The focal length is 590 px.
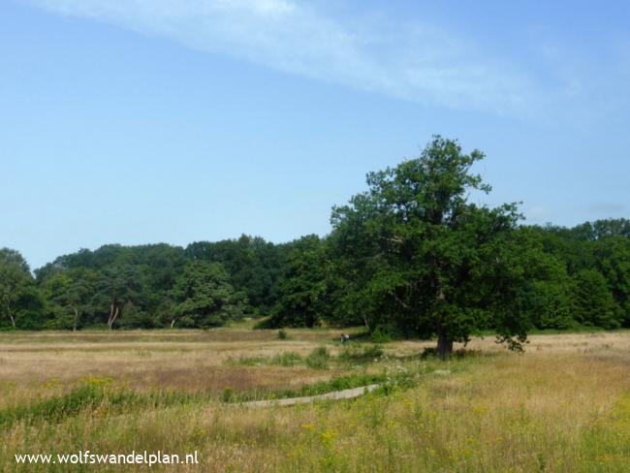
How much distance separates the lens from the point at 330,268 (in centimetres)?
3381

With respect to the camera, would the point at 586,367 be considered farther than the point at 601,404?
Yes

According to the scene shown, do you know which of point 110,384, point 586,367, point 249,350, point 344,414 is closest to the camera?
point 344,414

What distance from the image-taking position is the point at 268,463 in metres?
8.30

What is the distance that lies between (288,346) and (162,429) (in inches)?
1738

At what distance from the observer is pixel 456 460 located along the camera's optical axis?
8.07m

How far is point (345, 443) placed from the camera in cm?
921

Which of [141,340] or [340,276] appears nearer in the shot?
[340,276]

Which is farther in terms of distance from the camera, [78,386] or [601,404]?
[78,386]

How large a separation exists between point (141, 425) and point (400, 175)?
25.2 metres

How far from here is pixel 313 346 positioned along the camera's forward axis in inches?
2071

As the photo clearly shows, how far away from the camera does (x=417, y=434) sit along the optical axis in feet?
32.6

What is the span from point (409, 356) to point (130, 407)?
25580mm

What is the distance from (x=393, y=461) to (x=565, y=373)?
15373mm

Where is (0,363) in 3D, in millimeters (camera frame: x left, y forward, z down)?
(17368, 32781, 7038)

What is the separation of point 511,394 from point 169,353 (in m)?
33.9

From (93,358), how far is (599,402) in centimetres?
3210

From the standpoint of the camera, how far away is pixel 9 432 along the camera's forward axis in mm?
9859

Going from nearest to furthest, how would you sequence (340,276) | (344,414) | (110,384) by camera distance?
(344,414) < (110,384) < (340,276)

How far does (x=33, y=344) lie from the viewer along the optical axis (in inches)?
2365

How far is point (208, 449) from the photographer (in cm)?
901

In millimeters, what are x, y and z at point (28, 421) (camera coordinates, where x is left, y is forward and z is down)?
(5156, 10688, 3324)

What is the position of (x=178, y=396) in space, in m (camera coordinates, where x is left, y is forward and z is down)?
(3.57, 15.56, 4.21)
